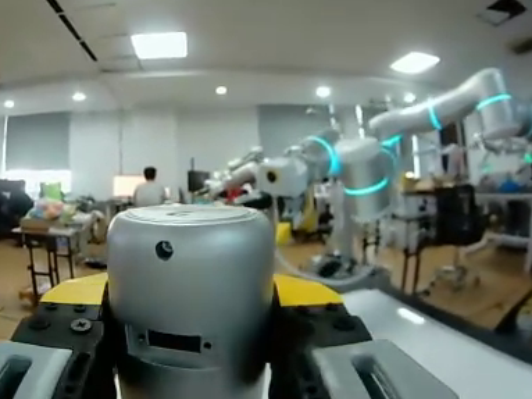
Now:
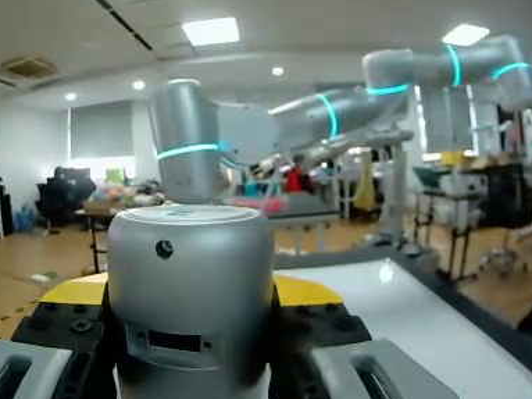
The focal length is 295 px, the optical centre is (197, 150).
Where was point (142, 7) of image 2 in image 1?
[93, 14]
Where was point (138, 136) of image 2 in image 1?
[74, 150]
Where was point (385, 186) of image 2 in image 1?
[334, 207]
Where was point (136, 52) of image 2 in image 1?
[81, 61]
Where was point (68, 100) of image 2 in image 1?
[6, 108]
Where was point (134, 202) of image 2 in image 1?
[72, 221]
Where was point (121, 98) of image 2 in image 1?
[60, 108]
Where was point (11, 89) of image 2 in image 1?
out of view
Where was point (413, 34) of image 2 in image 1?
[362, 59]
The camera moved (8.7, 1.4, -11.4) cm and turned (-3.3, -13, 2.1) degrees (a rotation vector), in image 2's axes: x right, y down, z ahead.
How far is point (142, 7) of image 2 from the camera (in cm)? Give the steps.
Same point in image 1: (93, 14)
Lens distortion: too large to triangulate
Estimated depth ≈ 267.8 cm
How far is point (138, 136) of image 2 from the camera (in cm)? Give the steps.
Same point in image 1: (74, 150)
Lens distortion: too large to triangulate
Estimated depth ≈ 525.4 cm
